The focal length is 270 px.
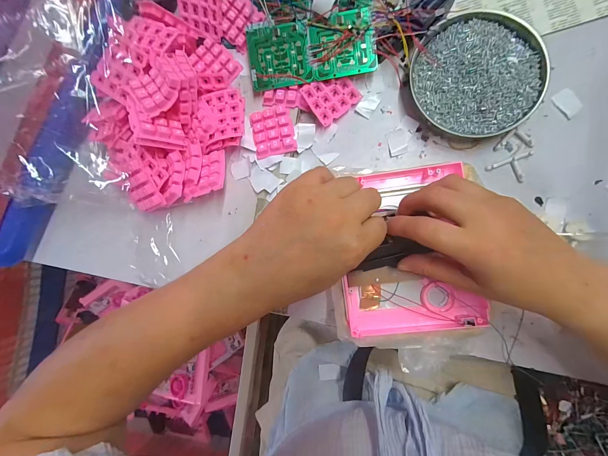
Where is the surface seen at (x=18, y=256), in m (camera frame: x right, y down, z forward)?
(-0.368, 0.036, 0.352)

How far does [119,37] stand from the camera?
0.28 m

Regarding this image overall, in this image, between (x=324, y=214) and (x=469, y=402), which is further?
(x=469, y=402)

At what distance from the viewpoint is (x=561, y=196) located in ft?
0.97

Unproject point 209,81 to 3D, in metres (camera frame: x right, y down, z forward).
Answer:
(-0.106, -0.164, 0.308)

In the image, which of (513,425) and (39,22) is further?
(513,425)

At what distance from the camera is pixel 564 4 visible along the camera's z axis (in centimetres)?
30.3

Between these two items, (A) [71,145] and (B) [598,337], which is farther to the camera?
(A) [71,145]

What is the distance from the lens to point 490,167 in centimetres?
30.6

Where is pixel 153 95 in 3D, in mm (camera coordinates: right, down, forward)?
(-154, -137, 281)

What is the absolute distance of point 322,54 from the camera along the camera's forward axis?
0.32m

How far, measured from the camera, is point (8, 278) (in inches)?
31.24

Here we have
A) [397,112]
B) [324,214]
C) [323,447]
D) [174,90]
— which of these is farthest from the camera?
[397,112]

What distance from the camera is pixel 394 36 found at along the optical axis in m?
0.30

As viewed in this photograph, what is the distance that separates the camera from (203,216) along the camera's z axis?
1.126 ft

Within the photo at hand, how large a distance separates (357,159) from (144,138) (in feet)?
0.77

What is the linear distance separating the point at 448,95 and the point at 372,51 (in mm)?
99

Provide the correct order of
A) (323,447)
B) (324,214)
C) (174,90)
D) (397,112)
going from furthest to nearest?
(397,112) > (174,90) > (323,447) > (324,214)

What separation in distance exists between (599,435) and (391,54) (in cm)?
80.6

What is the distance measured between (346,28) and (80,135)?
0.35 meters

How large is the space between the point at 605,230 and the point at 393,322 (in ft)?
0.81

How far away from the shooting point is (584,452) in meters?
0.53

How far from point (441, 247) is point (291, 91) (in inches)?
9.60
